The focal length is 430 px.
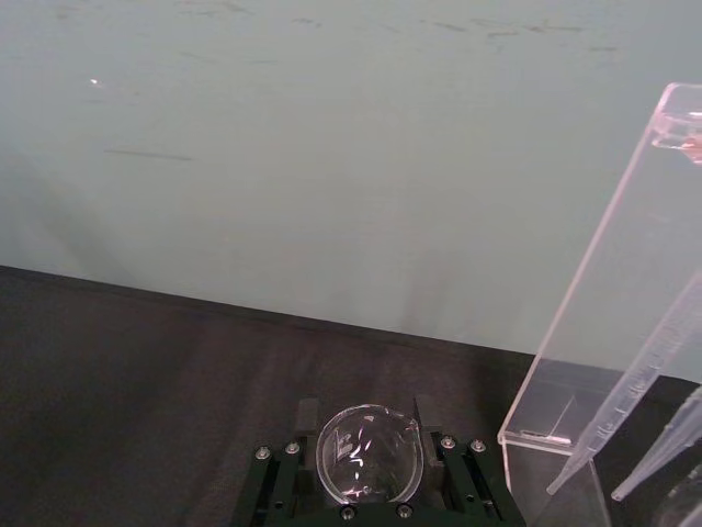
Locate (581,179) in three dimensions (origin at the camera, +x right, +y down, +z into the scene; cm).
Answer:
(25.9, -9.5, 47.7)

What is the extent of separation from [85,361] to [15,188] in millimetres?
522

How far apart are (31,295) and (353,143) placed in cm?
34.6

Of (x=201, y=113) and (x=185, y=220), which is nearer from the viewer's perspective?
(x=201, y=113)

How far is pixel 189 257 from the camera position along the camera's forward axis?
662 mm

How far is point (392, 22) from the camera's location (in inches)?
16.47

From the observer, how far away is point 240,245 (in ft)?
2.066

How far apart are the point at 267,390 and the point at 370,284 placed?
39.0cm

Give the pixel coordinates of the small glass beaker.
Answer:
(369, 460)

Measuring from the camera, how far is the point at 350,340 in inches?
11.30

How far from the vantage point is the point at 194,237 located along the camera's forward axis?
2.082 feet

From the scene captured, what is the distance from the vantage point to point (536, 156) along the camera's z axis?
1.546 ft

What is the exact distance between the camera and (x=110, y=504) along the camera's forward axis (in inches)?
7.92

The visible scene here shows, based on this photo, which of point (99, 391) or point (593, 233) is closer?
point (99, 391)

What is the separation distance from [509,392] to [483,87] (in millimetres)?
315

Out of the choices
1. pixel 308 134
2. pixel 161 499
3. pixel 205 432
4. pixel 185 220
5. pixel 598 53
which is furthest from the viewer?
pixel 185 220

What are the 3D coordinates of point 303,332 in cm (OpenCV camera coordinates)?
(-3.1, 4.6, 29.2)

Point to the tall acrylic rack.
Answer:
[614,318]

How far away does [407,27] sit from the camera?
419 mm
